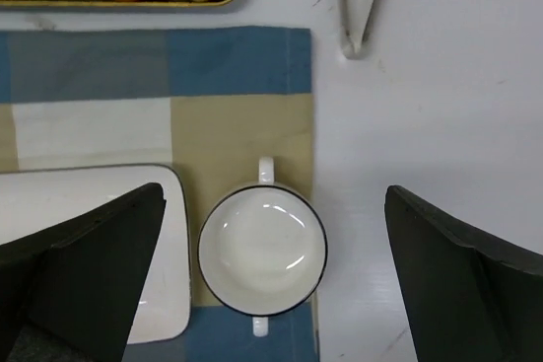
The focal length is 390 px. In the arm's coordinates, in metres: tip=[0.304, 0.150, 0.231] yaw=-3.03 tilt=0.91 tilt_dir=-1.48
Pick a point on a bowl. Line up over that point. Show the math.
Bowl: at (276, 208)
Spot straight below the gripper: (277, 174)
Gap right in the image ≈ 0.000 m
Gap up in the image ≈ -0.031 m
Image right, in the arm's axes = (cos(yaw), sin(yaw)) = (cos(-3.03), sin(-3.03)) = (-0.994, -0.111)
Image up, in the arm's axes = (-sin(yaw), cos(yaw)) = (0.111, -0.994)
Move = gap right × image right + gap up × image up = 0.000 × (-0.994, -0.111) + (-0.031) × (0.111, -0.994) = (-0.003, 0.031) m
Goal = tip + move = (0.304, 0.150) + (-0.003, 0.031) = (0.301, 0.181) m
Length of the move = √((-0.003)² + 0.031²) = 0.031 m
Lined up already (within 0.02 m)? 0.031 ≥ 0.02, so no
